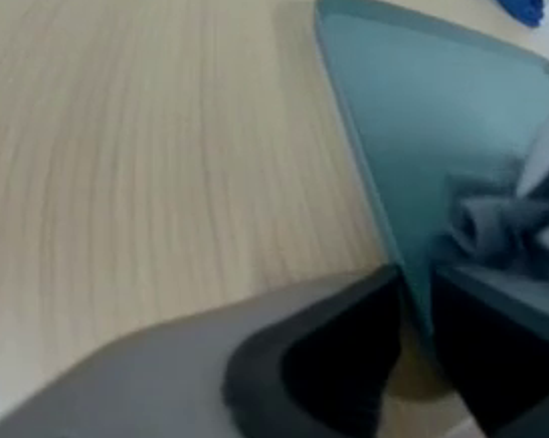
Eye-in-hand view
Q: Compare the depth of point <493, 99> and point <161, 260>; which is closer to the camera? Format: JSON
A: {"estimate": "point <161, 260>"}
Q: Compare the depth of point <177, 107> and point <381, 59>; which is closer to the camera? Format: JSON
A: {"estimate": "point <177, 107>"}
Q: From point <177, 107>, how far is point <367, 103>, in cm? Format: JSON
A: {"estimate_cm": 9.3}
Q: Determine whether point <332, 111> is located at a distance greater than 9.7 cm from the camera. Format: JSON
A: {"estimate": true}
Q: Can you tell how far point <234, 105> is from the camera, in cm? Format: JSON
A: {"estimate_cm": 13.1}
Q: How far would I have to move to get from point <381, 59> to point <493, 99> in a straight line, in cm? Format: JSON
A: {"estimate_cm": 10.6}
